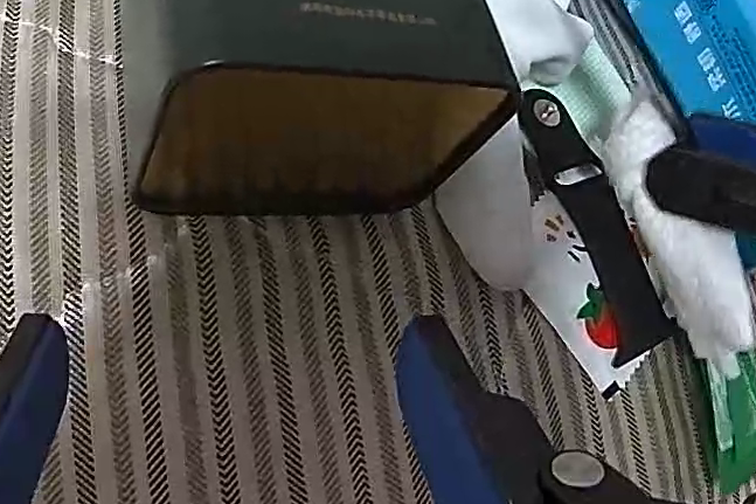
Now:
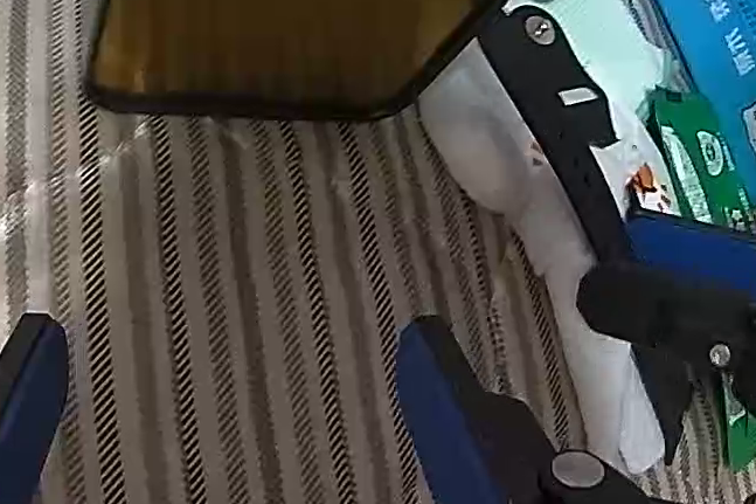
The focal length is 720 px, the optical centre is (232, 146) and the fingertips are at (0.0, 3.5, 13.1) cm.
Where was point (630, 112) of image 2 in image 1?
[630, 184]
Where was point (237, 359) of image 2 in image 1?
[275, 436]
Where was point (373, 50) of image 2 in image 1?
[395, 151]
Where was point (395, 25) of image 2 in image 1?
[416, 127]
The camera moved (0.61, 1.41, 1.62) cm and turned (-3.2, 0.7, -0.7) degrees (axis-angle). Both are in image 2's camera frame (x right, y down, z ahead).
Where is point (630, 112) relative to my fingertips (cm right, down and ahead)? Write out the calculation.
Match in image 1: (630, 184)
Lens distortion: too large to triangulate
Depth by eye ~ 20.0 cm
Right of the camera ~ 12.4 cm
Down from the camera ~ -1.1 cm
From the fingertips = (right, down, depth) - fingertips = (12.4, -1.1, 20.0) - (0.0, 3.5, 13.1) = (12.4, -4.6, 6.9) cm
Between the fingers? no
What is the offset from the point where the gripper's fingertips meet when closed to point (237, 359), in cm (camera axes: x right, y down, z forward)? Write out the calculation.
Match in image 1: (275, 436)
Lens distortion: too large to triangulate
Depth by eye ~ 14.5 cm
Right of the camera = (x - centre x) * depth / focal length = (237 - 232) * 14.5 / 720 = 0.1 cm
Down from the camera = (y - centre y) * depth / focal length = (359 - 146) * 14.5 / 720 = 4.3 cm
From the fingertips = (right, down, depth) - fingertips = (0.1, 4.3, 14.5) - (0.0, 3.5, 13.1) = (0.1, 0.8, 1.4) cm
Between the fingers? maybe
